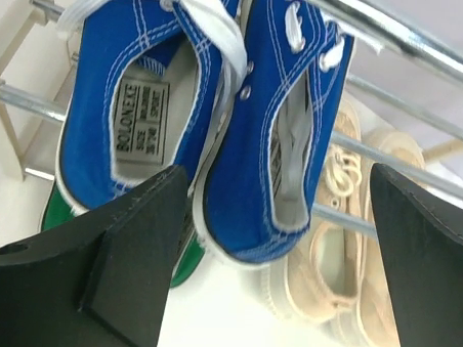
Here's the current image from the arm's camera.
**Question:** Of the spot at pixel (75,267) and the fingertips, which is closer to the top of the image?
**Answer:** the fingertips

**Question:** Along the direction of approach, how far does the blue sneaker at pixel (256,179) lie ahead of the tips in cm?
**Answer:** 1.8

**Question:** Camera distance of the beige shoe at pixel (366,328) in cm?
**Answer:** 38.0

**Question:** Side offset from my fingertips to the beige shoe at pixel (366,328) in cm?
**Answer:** right: 8.7

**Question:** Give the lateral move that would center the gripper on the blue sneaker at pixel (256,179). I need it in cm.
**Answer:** left: 0.9

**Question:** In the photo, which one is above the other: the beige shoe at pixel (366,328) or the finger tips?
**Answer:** the finger tips

